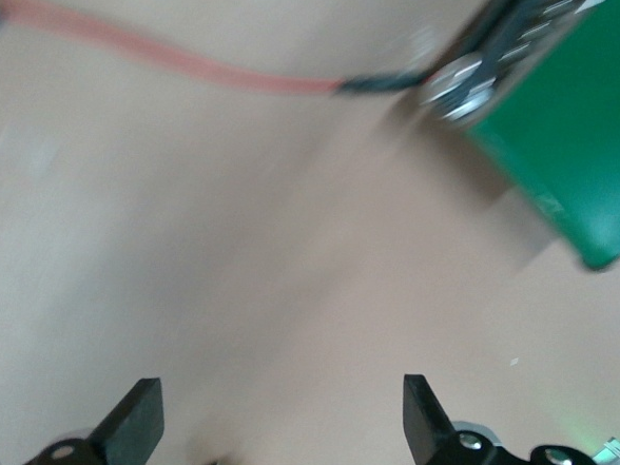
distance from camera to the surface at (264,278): 31.5 cm
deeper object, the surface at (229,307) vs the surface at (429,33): The surface at (229,307)
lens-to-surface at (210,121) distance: 26.3 cm
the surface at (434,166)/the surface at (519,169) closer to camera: The surface at (519,169)
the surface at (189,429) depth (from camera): 36.5 cm
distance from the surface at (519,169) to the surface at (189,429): 34.0 cm
